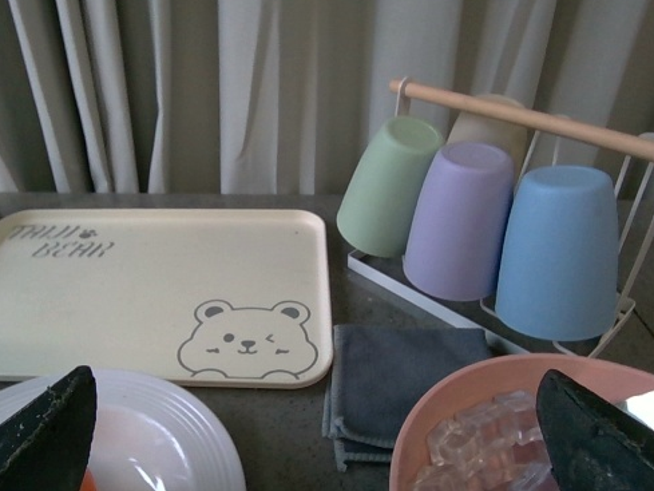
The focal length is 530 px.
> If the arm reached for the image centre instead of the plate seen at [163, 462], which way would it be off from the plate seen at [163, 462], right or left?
right
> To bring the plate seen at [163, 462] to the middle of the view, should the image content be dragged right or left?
right
